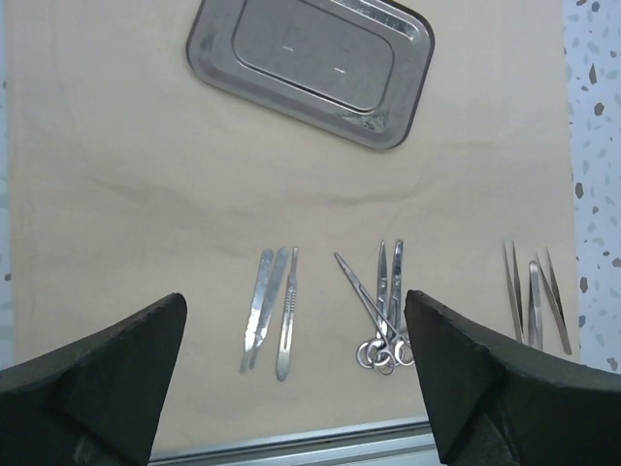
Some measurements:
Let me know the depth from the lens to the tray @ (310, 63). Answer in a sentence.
The estimated depth of the tray @ (310, 63) from the camera is 39.7 cm.
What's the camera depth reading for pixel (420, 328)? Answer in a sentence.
From the look of it, pixel (420, 328) is 13.0 cm from the camera.
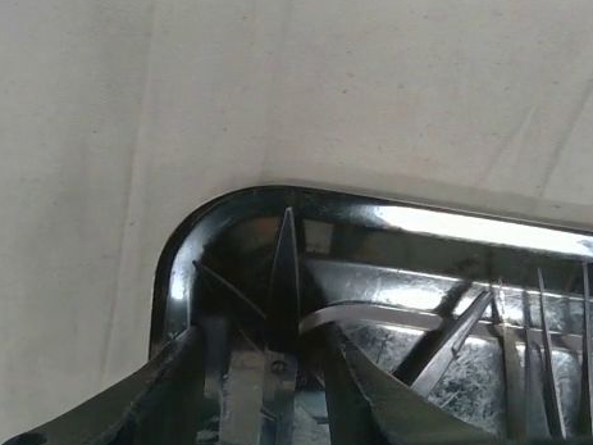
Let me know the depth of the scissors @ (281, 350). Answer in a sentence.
The estimated depth of the scissors @ (281, 350) from the camera is 15.1 cm.
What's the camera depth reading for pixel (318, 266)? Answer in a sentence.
From the look of it, pixel (318, 266) is 14.4 cm from the camera.
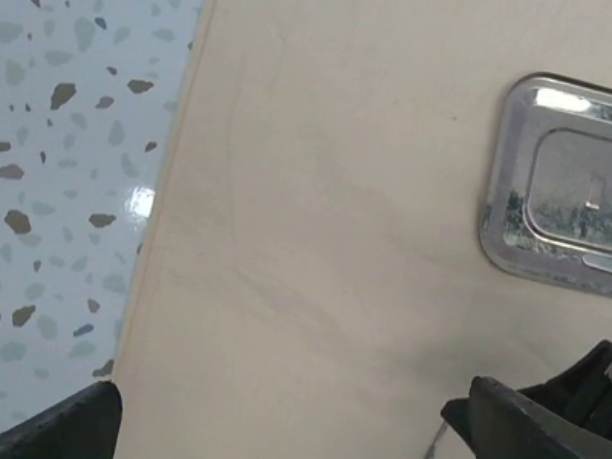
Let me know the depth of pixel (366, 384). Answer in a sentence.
The estimated depth of pixel (366, 384) from the camera is 45.3 cm.
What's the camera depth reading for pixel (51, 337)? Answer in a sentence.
From the look of it, pixel (51, 337) is 44.7 cm from the camera.
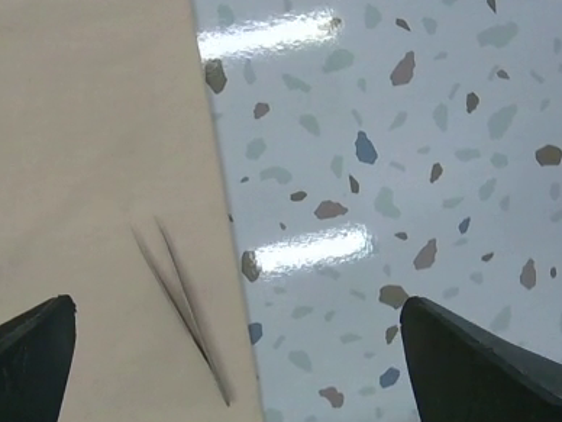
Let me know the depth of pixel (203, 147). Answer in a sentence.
The estimated depth of pixel (203, 147) from the camera is 34.7 cm.
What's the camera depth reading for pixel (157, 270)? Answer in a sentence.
From the look of it, pixel (157, 270) is 35.3 cm from the camera.
